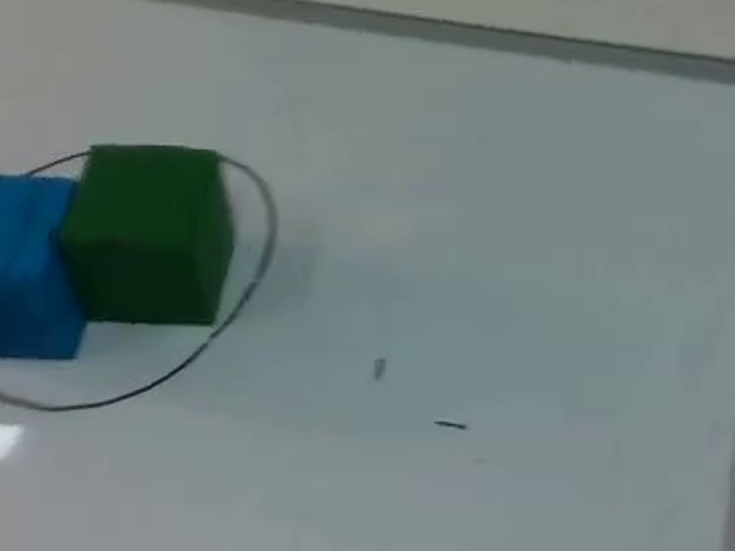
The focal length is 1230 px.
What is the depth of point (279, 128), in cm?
55.0
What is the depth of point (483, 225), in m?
0.51
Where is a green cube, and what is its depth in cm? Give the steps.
Pixel: (148, 235)
Opposite edges: (146, 146), (146, 321)
Size in pixels = 321 − 146 = 175 px
Real size ≈ 6.6 cm
Depth = focal length × real size ÷ size in pixels = 1230 × 6.6 ÷ 175 = 46.4 cm
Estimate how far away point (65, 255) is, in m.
0.44
